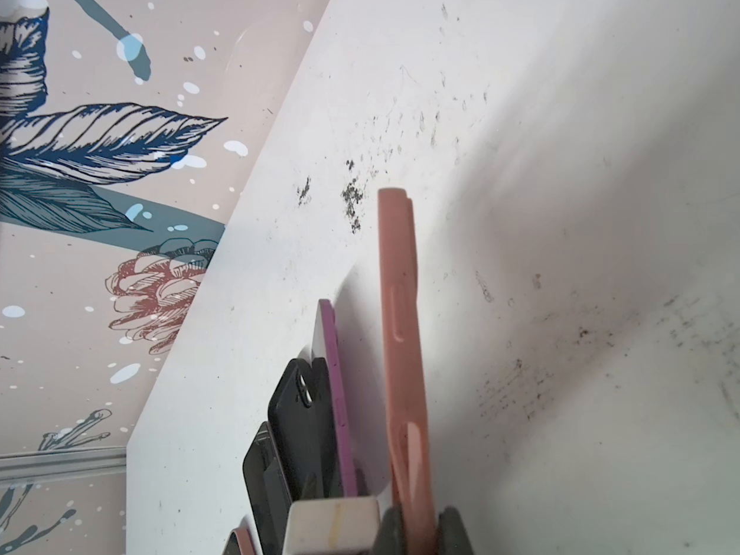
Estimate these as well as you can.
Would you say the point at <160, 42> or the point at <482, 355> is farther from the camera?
Depth comparison of the point at <160, 42> and the point at <482, 355>: the farther is the point at <160, 42>.
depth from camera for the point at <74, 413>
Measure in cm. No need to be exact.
The range from the camera to the point at <74, 413> is 81 centimetres.
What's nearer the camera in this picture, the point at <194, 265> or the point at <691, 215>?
Looking at the point at <194, 265> and the point at <691, 215>, the camera sits closer to the point at <691, 215>.
